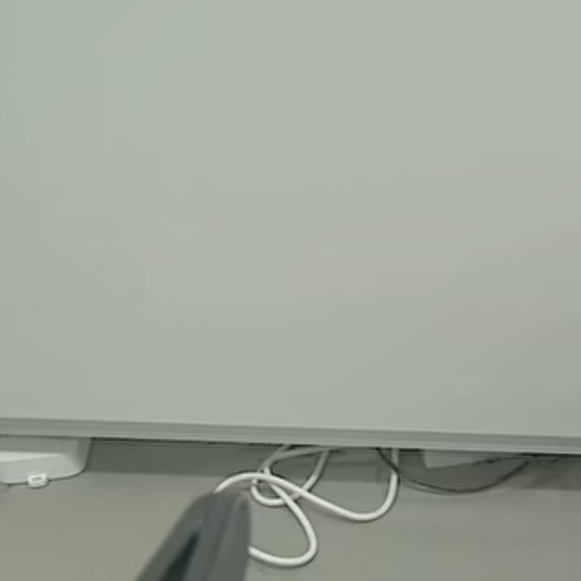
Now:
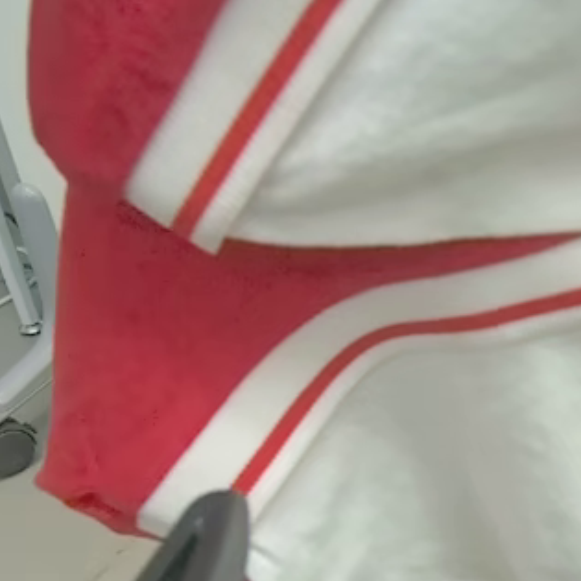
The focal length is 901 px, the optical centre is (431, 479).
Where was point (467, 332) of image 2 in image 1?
moved
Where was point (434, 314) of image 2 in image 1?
moved
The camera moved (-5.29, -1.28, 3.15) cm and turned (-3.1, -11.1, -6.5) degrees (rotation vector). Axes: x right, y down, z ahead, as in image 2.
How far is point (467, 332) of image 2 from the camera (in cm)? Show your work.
Same point in image 1: it moved, so can't triangulate
Depth by eye ≈ 15.7 cm
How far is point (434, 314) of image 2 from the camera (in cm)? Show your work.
Same point in image 1: it moved, so can't triangulate
Depth by eye ≈ 15.7 cm
